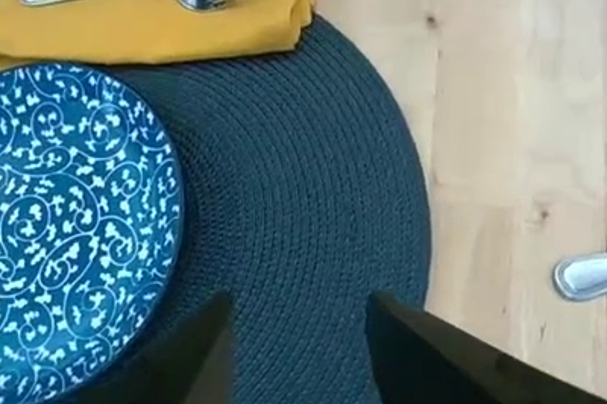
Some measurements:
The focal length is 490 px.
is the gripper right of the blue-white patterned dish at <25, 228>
yes
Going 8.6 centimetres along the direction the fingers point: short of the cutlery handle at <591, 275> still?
yes
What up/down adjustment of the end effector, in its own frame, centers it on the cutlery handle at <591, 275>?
2.0 inches down
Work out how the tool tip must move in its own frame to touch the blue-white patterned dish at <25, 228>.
6.1 inches left / 2.1 inches down / 7.4 inches forward
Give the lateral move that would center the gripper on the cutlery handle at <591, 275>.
6.1 inches right
